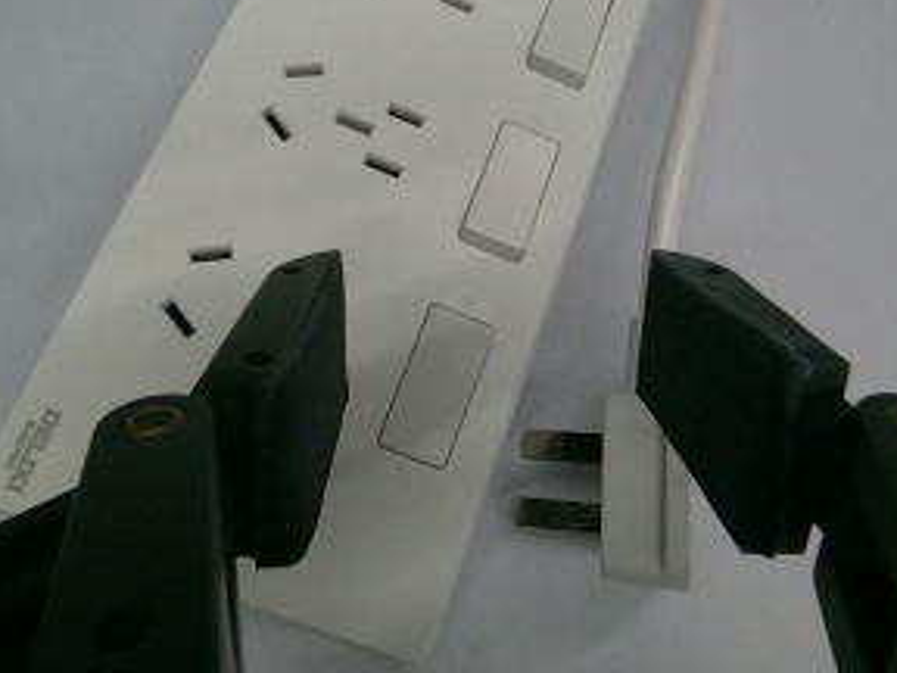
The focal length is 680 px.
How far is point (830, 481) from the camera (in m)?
0.076
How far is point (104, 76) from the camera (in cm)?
16.1
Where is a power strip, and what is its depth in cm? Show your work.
Location: (387, 132)
Opposite edges: (150, 162), (548, 297)
Span in pixels = sqrt((548 - 150)^2 + (297 - 162)^2) = 420 px
True span ≈ 8.4 cm
Distance = focal length * true span / span in pixels = 680 * 8.4 / 420 = 13.6 cm
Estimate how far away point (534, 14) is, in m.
0.155
